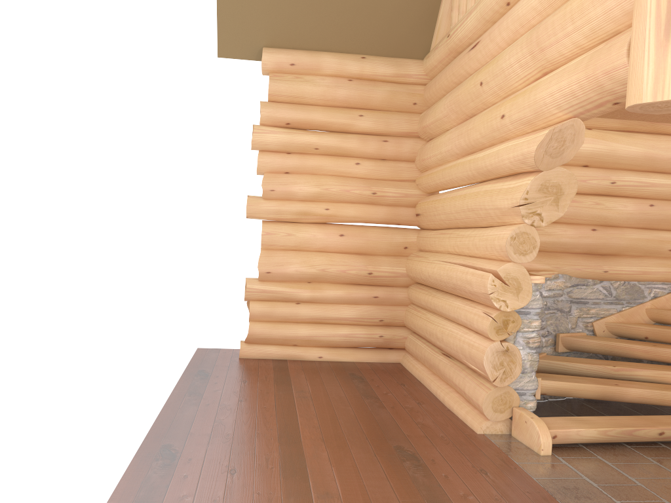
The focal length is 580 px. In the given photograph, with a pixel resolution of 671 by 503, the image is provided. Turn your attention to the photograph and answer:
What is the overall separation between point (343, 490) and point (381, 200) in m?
4.95

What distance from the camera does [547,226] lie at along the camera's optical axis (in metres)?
6.76

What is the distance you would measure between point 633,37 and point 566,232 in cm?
374

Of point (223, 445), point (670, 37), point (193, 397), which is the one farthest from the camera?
point (193, 397)

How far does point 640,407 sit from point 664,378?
0.82m

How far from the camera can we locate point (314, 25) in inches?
314

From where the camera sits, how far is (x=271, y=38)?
805 centimetres

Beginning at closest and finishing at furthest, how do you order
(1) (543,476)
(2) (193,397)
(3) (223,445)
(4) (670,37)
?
(4) (670,37) < (1) (543,476) < (3) (223,445) < (2) (193,397)

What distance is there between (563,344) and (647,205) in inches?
75.9

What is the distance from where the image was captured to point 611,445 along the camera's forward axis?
532 cm

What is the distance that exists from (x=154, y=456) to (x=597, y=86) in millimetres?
4182

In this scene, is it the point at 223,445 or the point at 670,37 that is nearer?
the point at 670,37

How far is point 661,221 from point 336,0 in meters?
4.95

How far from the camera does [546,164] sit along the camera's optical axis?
4.78 meters

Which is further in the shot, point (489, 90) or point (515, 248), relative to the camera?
point (489, 90)

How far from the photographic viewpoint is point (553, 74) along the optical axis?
4.46 metres

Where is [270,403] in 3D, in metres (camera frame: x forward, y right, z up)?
(6.11, -0.69, -1.59)

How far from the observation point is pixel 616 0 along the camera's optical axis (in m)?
3.67

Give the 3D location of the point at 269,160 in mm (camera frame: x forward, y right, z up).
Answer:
(8145, -923, 1281)

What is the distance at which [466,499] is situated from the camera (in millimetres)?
4032

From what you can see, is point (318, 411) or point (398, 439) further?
point (318, 411)

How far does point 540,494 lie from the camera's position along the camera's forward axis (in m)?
4.18

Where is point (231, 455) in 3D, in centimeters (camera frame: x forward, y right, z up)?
(462, -82, -162)
